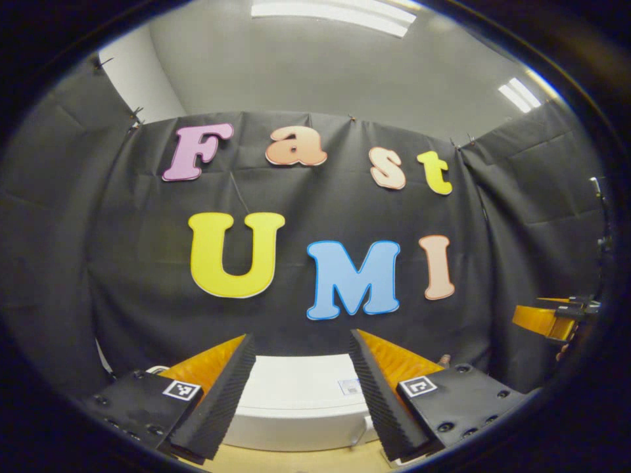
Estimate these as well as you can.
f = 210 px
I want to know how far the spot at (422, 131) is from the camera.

Maybe 1891 mm.

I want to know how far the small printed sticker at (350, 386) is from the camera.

Maybe 343 mm.

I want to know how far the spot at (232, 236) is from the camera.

Maybe 686 mm.

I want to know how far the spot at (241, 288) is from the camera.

Maybe 640 mm.

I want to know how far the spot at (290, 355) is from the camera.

Maybe 621 mm.

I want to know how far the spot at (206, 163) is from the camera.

Maybe 733 mm.

